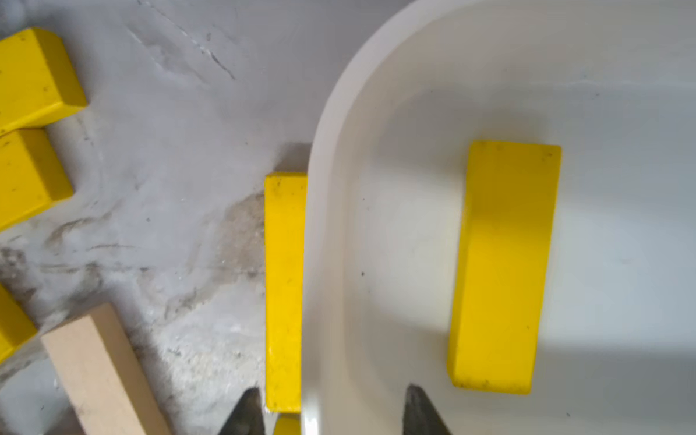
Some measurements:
[request] Please tell me the depth of the spot at pixel (531, 160) as seen from the camera.
[reply] 0.139m
[request] If I drew a straight line from the spot at pixel (276, 298) to the spot at pixel (632, 402), how long would it be?
[reply] 0.153m
[request] Could you estimate how far the spot at pixel (632, 402) is from the camera?
[reply] 0.173m
[request] Quick one: depth of the spot at pixel (197, 294)?
[reply] 0.169m
[request] I want to know how far the spot at pixel (107, 419) is from the camera.
[reply] 0.164m
[request] How far from the spot at pixel (197, 294) is the spot at pixel (531, 160)?
[reply] 0.141m
[request] Which lies at a shorter distance from the camera: the spot at pixel (276, 298) or the spot at pixel (394, 46)?
[reply] The spot at pixel (394, 46)
[request] the depth at the spot at pixel (21, 39)?
[reply] 0.134m
